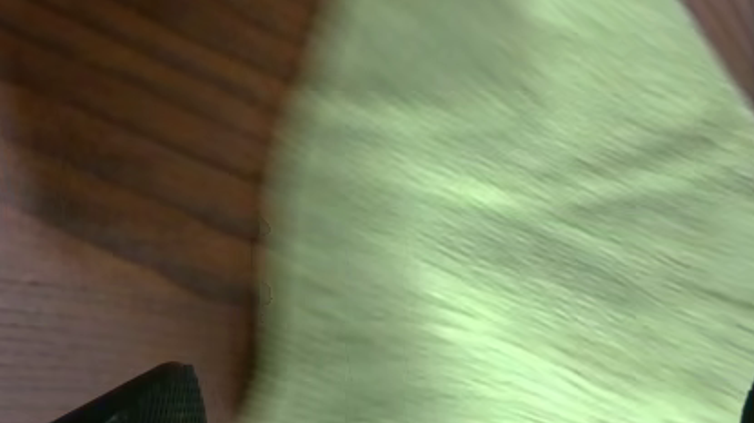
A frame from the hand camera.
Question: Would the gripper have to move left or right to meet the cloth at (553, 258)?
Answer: right

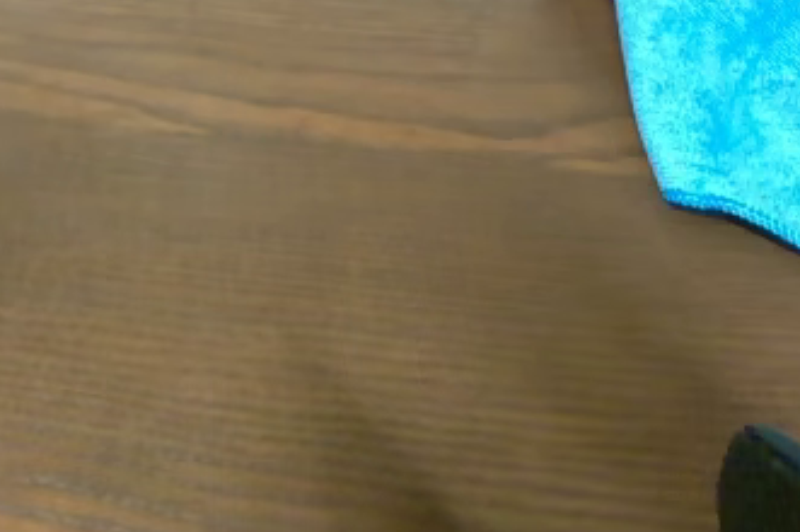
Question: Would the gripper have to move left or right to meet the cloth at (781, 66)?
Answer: right

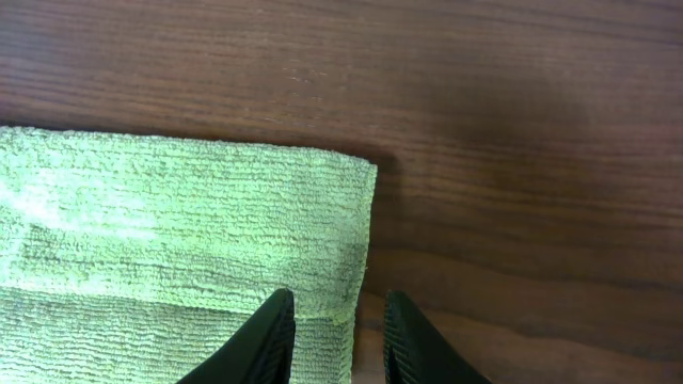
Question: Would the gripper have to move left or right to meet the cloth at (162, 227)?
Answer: left

